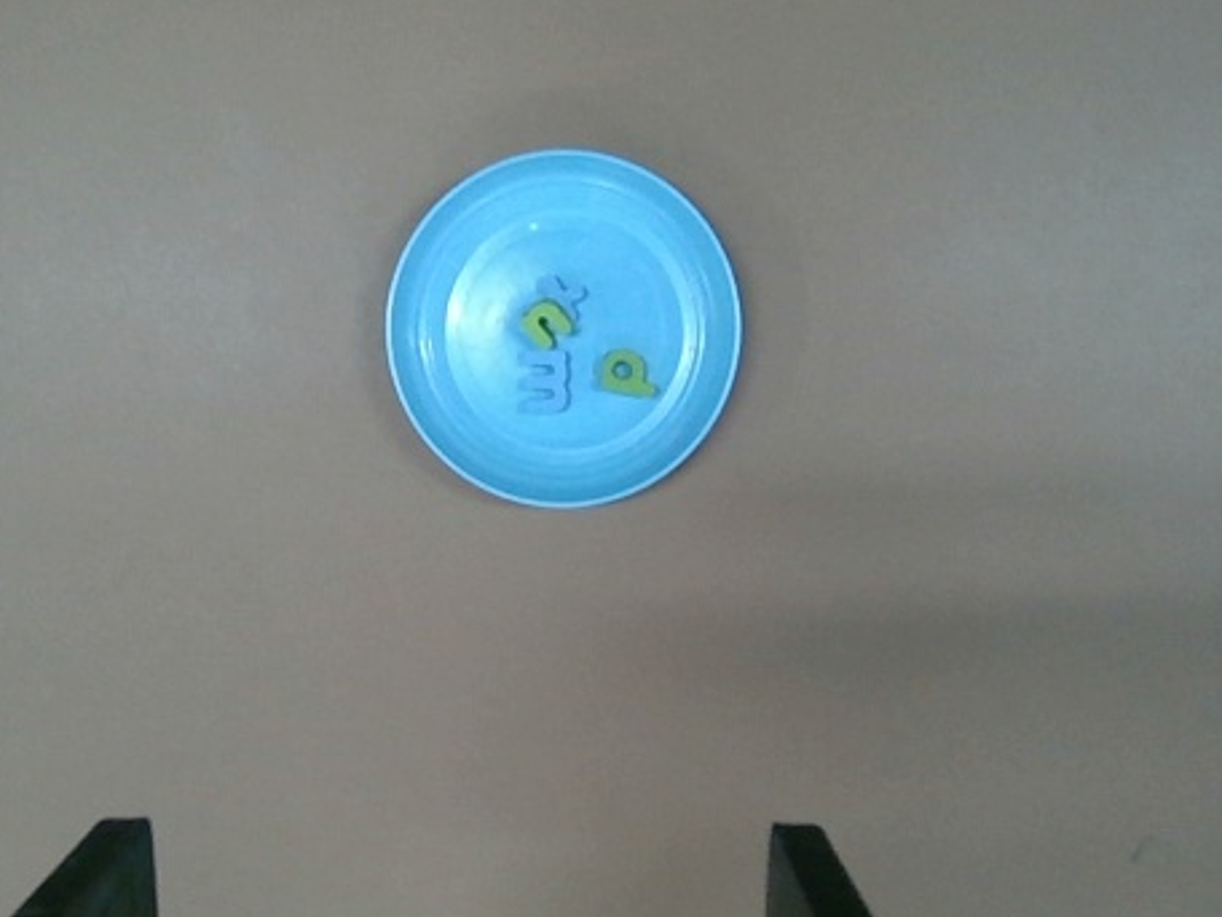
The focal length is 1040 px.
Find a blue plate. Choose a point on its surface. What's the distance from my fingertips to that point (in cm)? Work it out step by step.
Where the fingertips would meet: pixel (460, 881), depth ≈ 16.4 cm
Blue plate: pixel (464, 411), depth ≈ 60.6 cm
Ahead = object depth - fingertip depth = 60.6 - 16.4 = 44.2 cm
Right of the fingertips ≈ -2.5 cm
Down from the fingertips ≈ -10.7 cm
Straight-line distance = sqrt(ahead^2 + right^2 + down^2) = sqrt(44.2^2 + (-2.5)^2 + (-10.7)^2) = 45.5 cm
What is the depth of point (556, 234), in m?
0.593
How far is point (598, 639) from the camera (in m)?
0.627
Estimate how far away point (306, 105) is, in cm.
59.4
